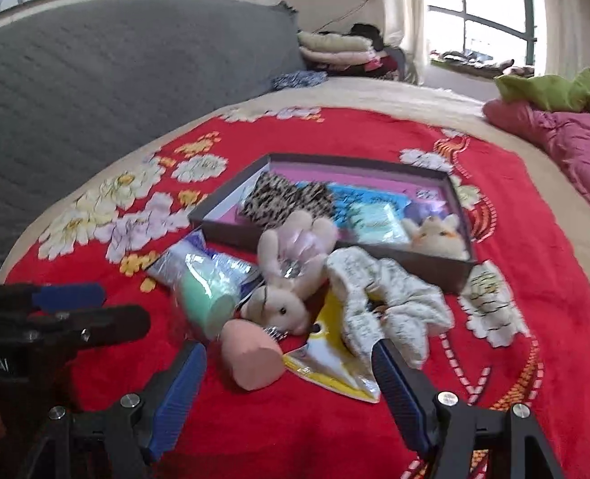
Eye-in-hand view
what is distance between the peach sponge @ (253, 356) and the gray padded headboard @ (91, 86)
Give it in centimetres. 78.0
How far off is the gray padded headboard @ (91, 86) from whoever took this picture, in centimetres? 49.7
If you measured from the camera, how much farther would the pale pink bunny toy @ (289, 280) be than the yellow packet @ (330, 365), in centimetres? 4.2
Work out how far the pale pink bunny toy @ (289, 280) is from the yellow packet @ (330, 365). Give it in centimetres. 7.6
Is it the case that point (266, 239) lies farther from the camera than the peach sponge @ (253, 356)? yes
